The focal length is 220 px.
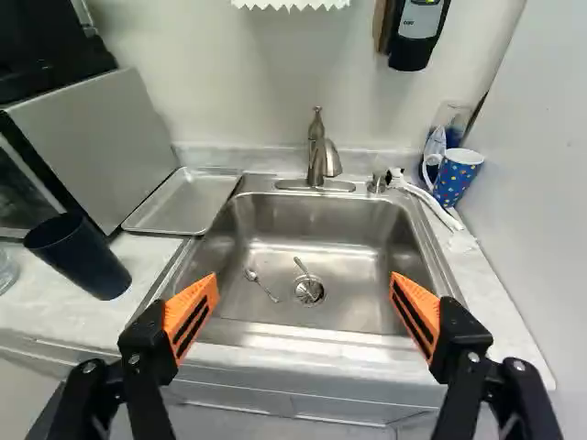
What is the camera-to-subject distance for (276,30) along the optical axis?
1.648 feet

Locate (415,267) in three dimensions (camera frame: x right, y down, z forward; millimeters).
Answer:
(261, 86, 491)

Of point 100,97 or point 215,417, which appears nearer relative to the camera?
point 100,97

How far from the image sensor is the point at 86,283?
14.39 inches

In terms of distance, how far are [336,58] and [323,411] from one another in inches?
34.41

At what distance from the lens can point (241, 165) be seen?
722 mm

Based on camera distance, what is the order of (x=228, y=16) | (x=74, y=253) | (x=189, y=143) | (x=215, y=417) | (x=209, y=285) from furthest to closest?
(x=215, y=417) > (x=189, y=143) > (x=228, y=16) > (x=74, y=253) > (x=209, y=285)

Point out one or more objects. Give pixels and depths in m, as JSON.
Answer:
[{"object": "sink", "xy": [352, 262], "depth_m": 0.691}, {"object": "dark cup", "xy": [80, 257], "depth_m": 0.332}, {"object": "metal tray", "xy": [186, 202], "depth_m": 0.613}]

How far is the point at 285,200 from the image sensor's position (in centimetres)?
65.5

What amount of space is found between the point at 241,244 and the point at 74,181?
1.347ft

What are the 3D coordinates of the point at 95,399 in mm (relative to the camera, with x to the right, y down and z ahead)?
(-93, 77, 93)

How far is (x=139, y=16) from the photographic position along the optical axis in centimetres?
49.4

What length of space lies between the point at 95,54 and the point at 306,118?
49.5cm

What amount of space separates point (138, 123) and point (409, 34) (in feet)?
2.10

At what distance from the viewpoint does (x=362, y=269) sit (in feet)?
2.21

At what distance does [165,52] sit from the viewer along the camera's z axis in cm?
54.6

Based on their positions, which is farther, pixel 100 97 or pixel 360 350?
pixel 100 97

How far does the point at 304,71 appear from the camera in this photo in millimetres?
555
